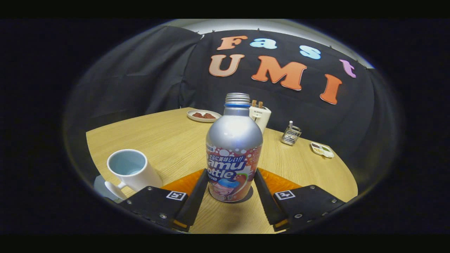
<question>Tell me whether the bottle has to head closer to the camera or farther from the camera to reach the small dish seen at column 322, row 149.</question>
<answer>farther</answer>
<question>quick depth q: does the orange coaster seen at column 281, row 182 need to go farther from the cam or closer to the cam to get to the small dish seen at column 322, row 149?</question>
<answer>farther</answer>
<question>The small dish seen at column 322, row 149 is the target. Which way does the bottle have to move in the image to reach it, right or left?</question>
<answer>right</answer>
